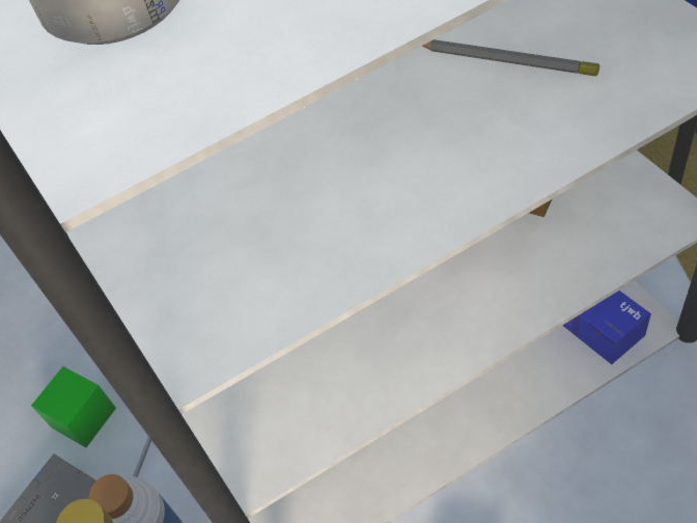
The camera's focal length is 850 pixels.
Query: Please determine how far apart pixel [437, 425] and pixel [675, 431] are.
a: 70 millimeters
b: 117 millimeters
c: 196 millimeters
Result: c
Query: Estimate how far from the lens pixel [261, 198] is.
a: 317 millimeters
b: 518 millimeters
Result: b
Query: What's the camera's distance to the cube near [74, 406]?
a: 223 millimeters
b: 412 millimeters
c: 760 millimeters
Result: c
Query: Ranking the pencil near [513, 57] and pixel [437, 425] by distance from the camera, which comes out farther?
a: pixel [437, 425]
b: the pencil near [513, 57]
Result: a
Query: Any idea how far the bottle near [132, 500] is from the cube near [74, 406]?
a: 162 millimeters
b: 75 millimeters
Result: a
